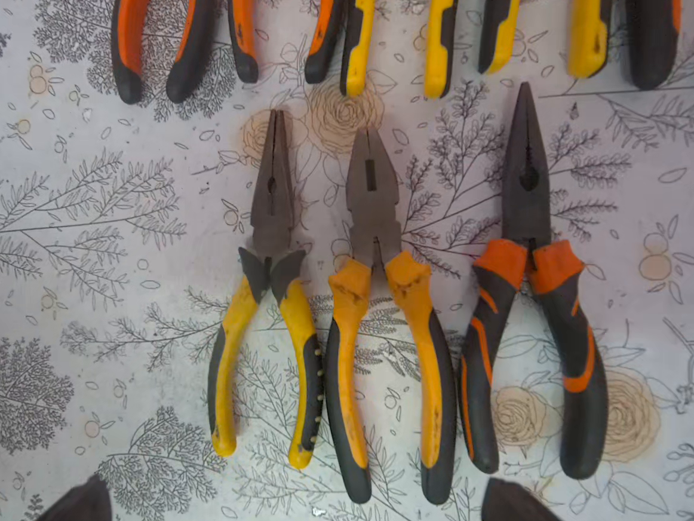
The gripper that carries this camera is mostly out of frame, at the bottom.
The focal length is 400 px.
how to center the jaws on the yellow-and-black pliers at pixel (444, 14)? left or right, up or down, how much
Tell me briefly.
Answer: Move 68 mm to the right and 108 mm up.
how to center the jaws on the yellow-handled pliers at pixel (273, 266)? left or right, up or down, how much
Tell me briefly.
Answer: Move 10 mm to the left and 6 mm up.
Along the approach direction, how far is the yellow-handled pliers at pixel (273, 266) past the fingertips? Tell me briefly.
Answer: Roughly 120 mm ahead of the tips.
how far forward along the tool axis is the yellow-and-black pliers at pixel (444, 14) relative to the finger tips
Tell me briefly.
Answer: It's 150 mm.
